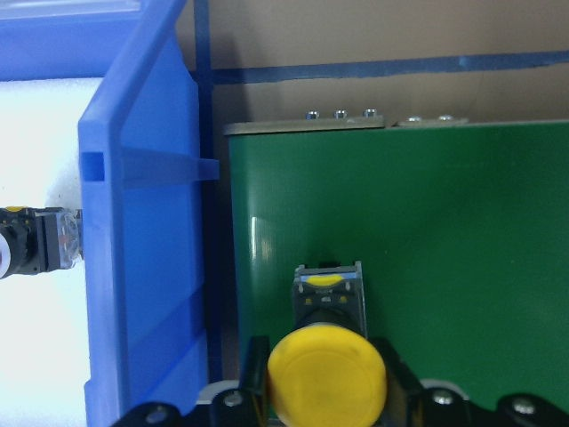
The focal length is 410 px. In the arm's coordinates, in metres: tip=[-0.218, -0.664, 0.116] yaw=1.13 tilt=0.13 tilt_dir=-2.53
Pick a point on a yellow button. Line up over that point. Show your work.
Yellow button: at (326, 371)
Where the gripper would land: (322, 323)
Offset right in the picture ≈ 0.004 m
Offset up in the picture ≈ 0.011 m (measured in the arm's xy plane; from this camera angle, the point appears below the landing spot)
Picture right, in the arm's axes = (cos(yaw), sin(yaw)) = (cos(1.13), sin(1.13)) = (0.427, 0.904)
Picture up, in the arm's axes = (-sin(yaw), cos(yaw)) = (-0.904, 0.427)
Move = offset right · picture right + offset up · picture up = 0.004 · (0.427, 0.904) + 0.011 · (-0.904, 0.427) = (-0.008, 0.008) m
Target = tip + move = (-0.218, -0.664) + (-0.008, 0.008) = (-0.226, -0.656) m
Length of the move = √((-0.008)² + 0.008²) = 0.011 m
Lined up before moving (within 0.02 m)? 0.011 < 0.02, so yes
